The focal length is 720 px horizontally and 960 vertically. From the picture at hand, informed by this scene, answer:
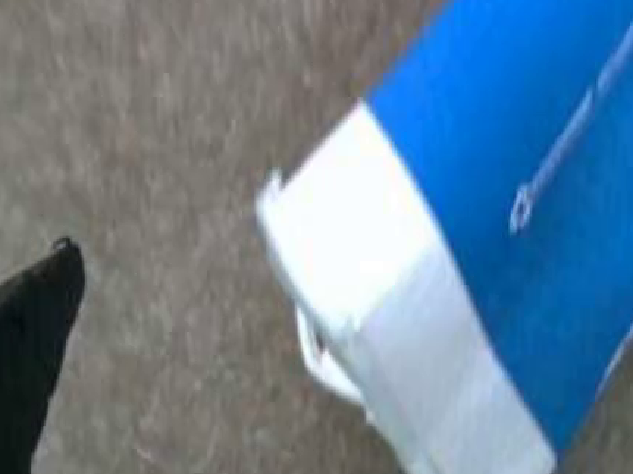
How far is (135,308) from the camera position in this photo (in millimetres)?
209

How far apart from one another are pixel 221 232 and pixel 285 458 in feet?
0.167

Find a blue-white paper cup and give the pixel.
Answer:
[561, 187]

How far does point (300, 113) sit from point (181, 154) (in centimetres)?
3.7

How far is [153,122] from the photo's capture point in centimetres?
20.9

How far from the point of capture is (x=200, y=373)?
0.666 feet

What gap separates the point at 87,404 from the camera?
0.212 metres

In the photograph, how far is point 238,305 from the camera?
0.200m

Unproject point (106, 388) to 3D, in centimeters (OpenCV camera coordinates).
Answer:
(-6.3, 3.4, 21.1)

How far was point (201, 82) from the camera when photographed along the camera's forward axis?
0.205m

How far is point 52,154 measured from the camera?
21.8cm

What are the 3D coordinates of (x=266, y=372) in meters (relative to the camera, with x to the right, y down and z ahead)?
(-0.014, 0.028, 0.198)

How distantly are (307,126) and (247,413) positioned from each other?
0.062 meters

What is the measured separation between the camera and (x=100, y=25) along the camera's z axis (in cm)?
21.5
